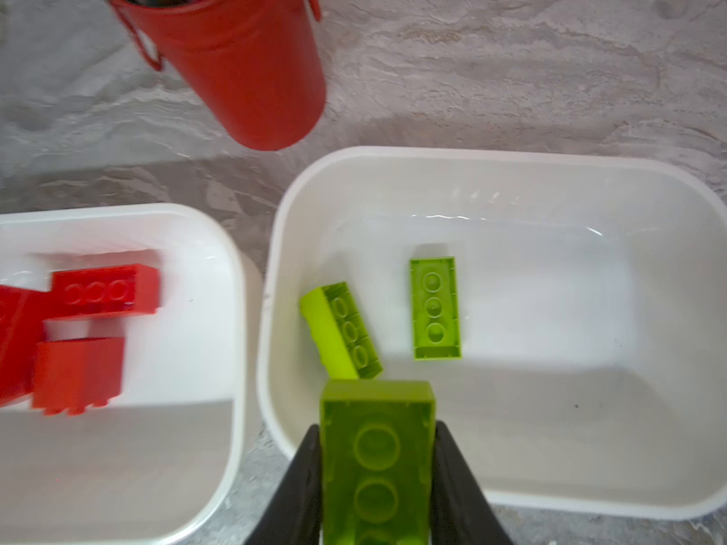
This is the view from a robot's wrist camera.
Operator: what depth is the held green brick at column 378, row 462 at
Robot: 8.0 centimeters
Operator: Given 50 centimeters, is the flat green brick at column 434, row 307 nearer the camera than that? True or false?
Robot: True
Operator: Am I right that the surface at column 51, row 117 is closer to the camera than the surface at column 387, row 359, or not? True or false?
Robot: False
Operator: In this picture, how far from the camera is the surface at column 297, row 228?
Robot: 17.9 centimeters
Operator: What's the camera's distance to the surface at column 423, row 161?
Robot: 16.9 centimeters
